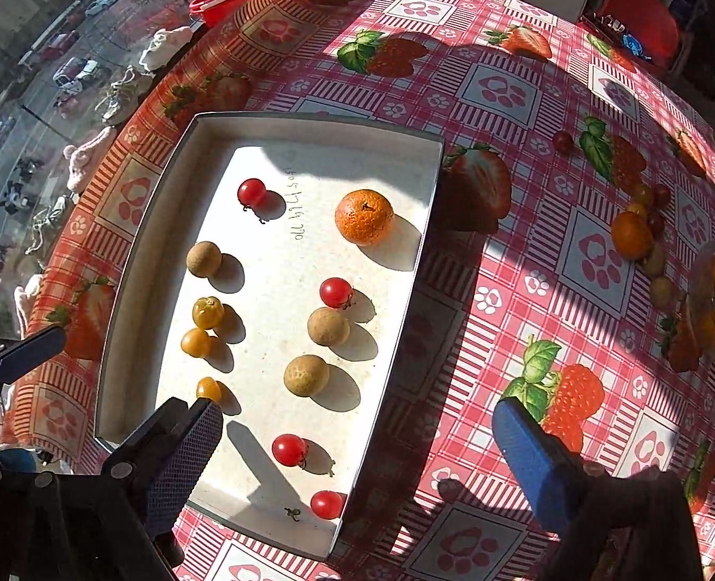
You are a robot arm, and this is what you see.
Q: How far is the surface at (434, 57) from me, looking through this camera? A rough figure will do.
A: 0.26 meters
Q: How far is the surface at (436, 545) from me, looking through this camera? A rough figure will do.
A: 0.17 meters
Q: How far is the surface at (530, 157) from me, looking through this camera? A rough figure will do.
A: 0.23 meters
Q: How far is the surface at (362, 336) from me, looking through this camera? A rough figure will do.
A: 0.21 meters
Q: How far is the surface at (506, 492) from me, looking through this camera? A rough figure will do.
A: 0.18 meters
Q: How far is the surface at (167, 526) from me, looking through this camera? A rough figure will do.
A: 0.06 meters
